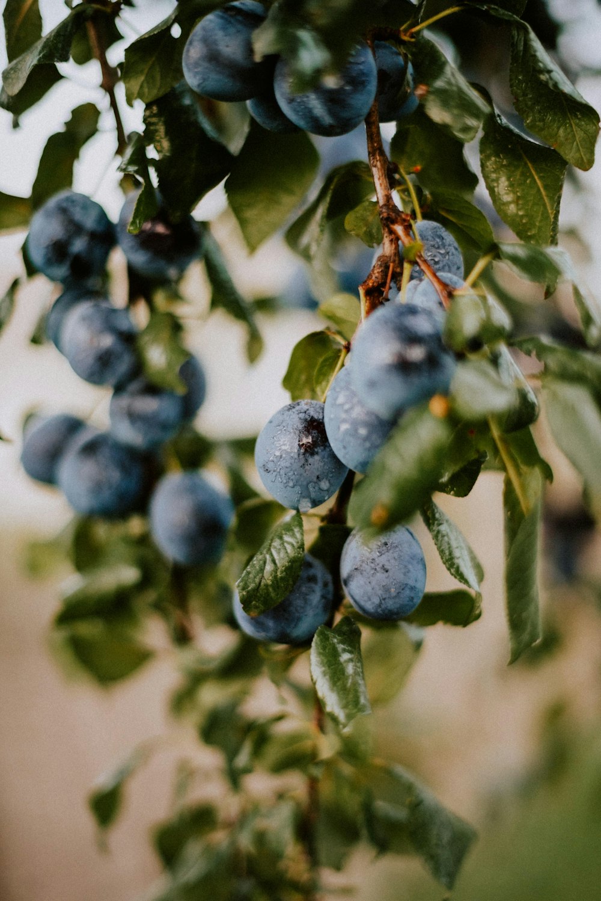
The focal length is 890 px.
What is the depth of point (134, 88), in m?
0.302
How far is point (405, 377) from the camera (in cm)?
22.4
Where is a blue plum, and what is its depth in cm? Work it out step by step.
Location: (399, 359)
Opposite edges: (381, 416), (416, 307)
Size in pixels = sqrt((416 - 381)^2 + (416 - 307)^2) = 114 px
Actual size ≈ 3.0 cm
Depth = focal length * actual size / size in pixels = 890 * 3.0 / 114 = 23.4 cm
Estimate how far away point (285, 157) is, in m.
0.336
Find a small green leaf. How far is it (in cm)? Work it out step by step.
Location: (522, 181)
Opposite edges: (492, 114), (550, 243)
Size in pixels = sqrt((550 - 492)^2 + (243 - 114)^2) = 141 px
Actual size ≈ 4.7 cm
Depth = focal length * actual size / size in pixels = 890 * 4.7 / 141 = 29.7 cm
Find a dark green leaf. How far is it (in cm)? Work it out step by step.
Location: (521, 565)
Opposite edges: (521, 653), (523, 475)
Size in pixels = sqrt((523 - 521)^2 + (653 - 475)^2) = 178 px
Actual size ≈ 4.9 cm
Depth = focal length * actual size / size in pixels = 890 * 4.9 / 178 = 24.5 cm
